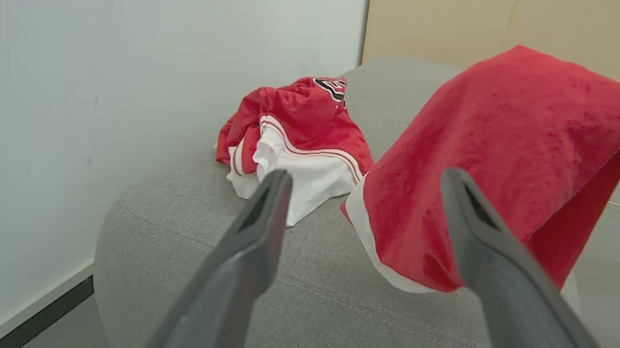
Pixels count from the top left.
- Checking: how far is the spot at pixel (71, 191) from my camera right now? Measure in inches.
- 25.6 in.
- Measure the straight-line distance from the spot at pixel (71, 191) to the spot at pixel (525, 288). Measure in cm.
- 72.3 cm.
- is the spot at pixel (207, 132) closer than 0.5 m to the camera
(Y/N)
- N.
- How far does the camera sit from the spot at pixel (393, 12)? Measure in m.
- 1.353 m.
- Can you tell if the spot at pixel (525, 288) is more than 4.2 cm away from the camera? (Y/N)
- Y.
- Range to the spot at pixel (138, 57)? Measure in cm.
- 67.7 cm.
